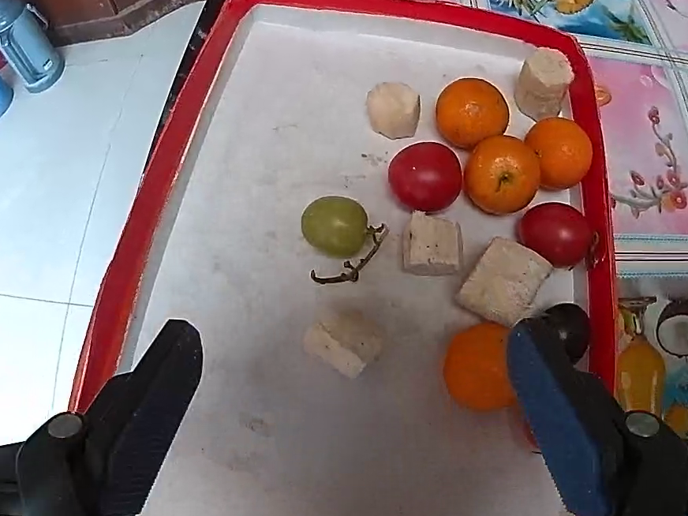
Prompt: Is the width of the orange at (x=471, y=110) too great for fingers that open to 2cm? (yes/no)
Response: yes

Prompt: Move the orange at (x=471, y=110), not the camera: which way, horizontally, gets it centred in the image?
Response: left

